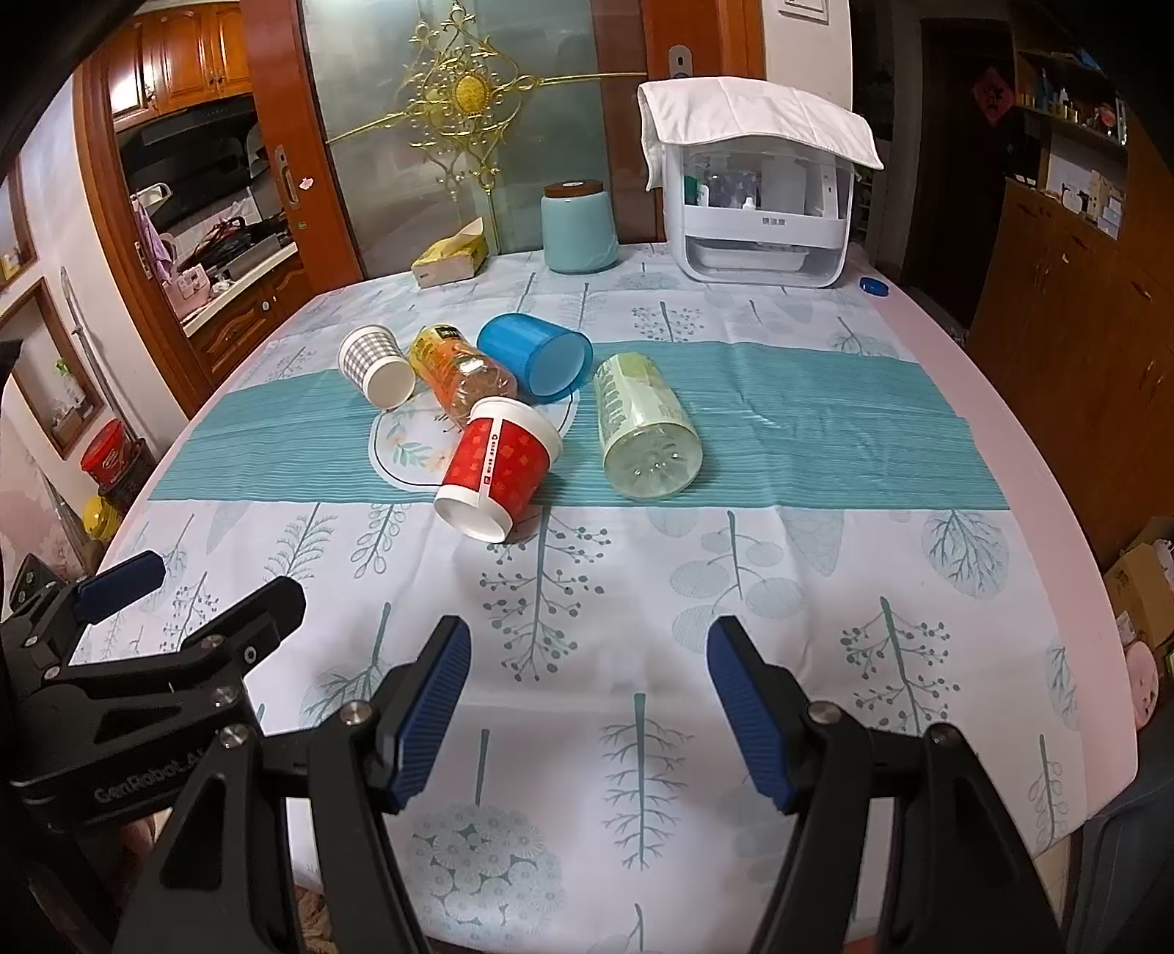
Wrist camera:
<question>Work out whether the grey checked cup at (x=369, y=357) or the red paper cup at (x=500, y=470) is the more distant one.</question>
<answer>The grey checked cup</answer>
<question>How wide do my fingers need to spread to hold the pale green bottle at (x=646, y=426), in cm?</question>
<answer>~6.1 centimetres</answer>
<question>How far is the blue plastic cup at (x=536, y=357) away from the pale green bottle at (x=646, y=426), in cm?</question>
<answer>~14.0 centimetres</answer>
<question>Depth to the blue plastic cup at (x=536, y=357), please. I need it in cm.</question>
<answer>~35.3 centimetres</answer>
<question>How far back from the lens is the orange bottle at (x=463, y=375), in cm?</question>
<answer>~32.9 centimetres</answer>
